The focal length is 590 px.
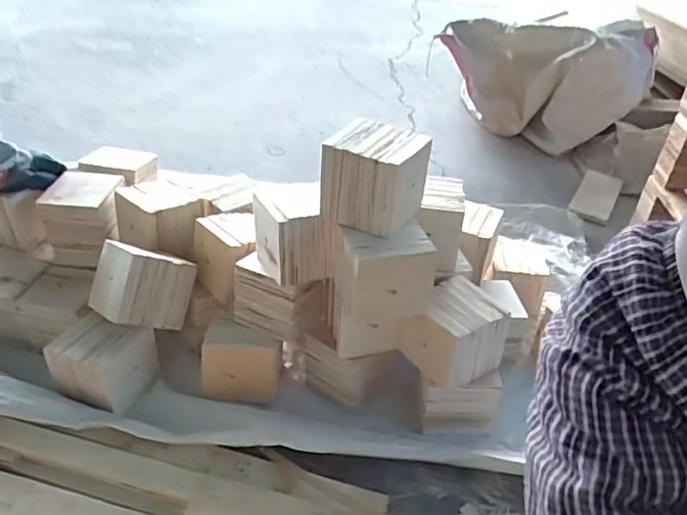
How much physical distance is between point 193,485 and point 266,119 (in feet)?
3.95

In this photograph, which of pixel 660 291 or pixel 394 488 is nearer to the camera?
pixel 660 291

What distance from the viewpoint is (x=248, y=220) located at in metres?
0.86

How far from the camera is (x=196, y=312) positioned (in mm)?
832

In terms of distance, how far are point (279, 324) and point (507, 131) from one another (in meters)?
1.08

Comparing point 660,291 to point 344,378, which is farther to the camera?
point 344,378

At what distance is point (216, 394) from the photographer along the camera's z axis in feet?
2.58

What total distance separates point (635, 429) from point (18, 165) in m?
0.89

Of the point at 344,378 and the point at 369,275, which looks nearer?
the point at 369,275

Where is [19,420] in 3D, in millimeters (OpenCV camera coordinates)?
(-383, 194, 723)

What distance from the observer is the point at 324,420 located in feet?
2.44

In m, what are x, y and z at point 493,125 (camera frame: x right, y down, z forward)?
(0.405, -0.358, 1.560)

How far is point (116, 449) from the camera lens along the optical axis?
0.70 metres

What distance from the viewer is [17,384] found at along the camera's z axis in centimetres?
75.5

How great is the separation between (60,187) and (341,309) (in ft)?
1.59

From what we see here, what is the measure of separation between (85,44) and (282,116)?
80.7cm

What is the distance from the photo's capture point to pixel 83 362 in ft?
2.44

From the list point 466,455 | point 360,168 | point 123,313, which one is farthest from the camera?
point 123,313

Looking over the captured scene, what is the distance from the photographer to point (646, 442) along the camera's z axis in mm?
265

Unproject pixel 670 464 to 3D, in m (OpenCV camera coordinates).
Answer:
(0.150, 0.095, 0.260)

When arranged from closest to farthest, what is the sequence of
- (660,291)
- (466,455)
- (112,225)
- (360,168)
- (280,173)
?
(660,291), (360,168), (466,455), (112,225), (280,173)

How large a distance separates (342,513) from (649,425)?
436mm

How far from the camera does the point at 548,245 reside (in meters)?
1.13
